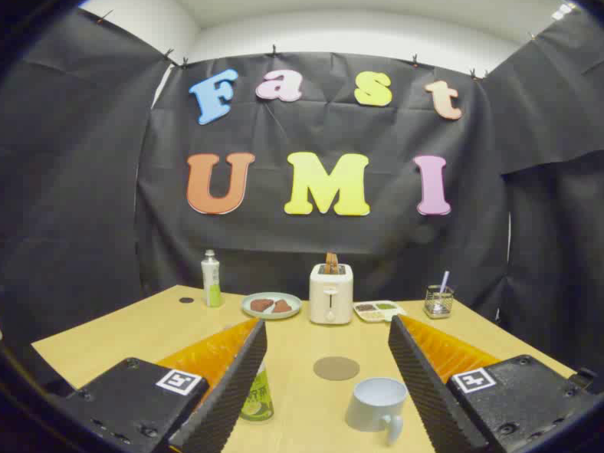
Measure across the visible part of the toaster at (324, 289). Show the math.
True span ≈ 12.0 cm
Edges: (309, 289), (352, 289)
Apparent span = 352 - 309 = 43 px
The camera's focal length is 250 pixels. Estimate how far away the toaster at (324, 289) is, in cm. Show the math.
Depth = focal length · true span / apparent span = 250 · 12.0 / 43 = 69.8 cm
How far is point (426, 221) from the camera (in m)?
1.004
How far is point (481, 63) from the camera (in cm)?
106.2
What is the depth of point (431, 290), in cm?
74.4
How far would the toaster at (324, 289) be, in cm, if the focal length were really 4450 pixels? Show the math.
Depth = focal length · true span / apparent span = 4450 · 12.0 / 43 = 1241.9 cm
